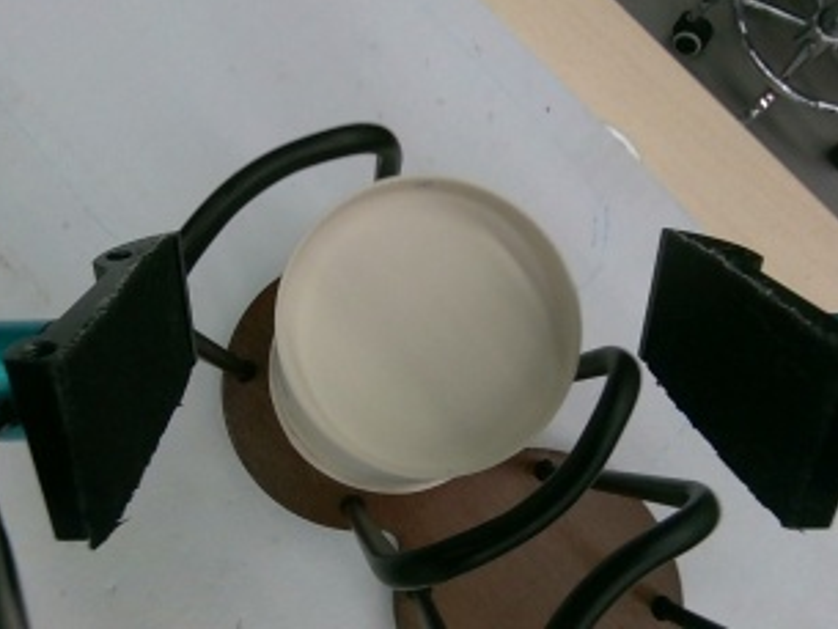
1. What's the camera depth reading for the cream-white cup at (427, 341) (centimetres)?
10.4
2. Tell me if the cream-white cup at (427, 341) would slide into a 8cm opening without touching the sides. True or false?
true
